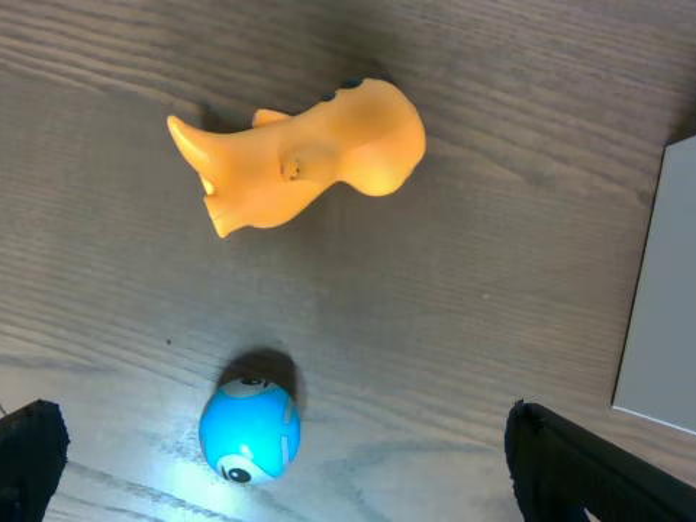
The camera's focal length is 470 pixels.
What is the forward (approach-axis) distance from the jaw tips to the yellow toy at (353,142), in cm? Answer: 19.5 centimetres.
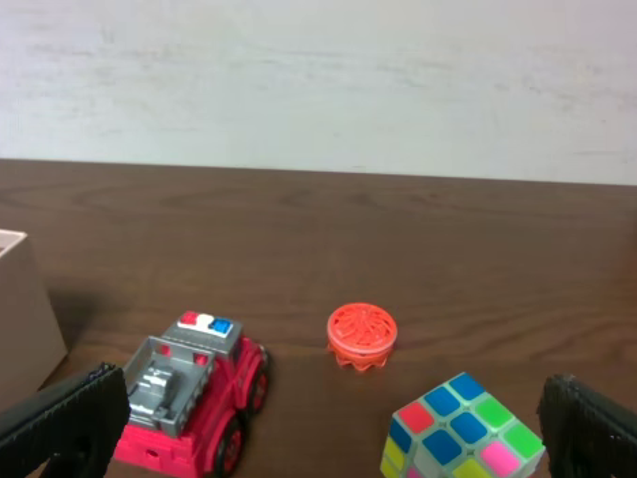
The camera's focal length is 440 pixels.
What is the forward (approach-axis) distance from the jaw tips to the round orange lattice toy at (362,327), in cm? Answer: 20.0 centimetres.
